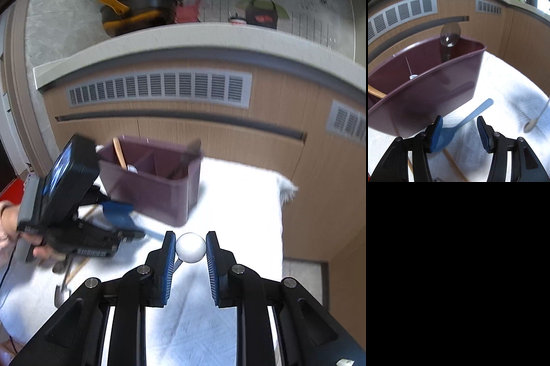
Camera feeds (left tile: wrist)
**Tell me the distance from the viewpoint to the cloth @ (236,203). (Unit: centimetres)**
about 32.5 centimetres

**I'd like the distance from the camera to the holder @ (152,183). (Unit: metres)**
about 0.236 metres

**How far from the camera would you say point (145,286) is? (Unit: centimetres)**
about 6.7 centimetres

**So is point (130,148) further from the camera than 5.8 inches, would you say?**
yes

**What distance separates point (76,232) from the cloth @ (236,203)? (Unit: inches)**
about 11.0 inches

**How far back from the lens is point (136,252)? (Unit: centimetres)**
about 25.1 centimetres

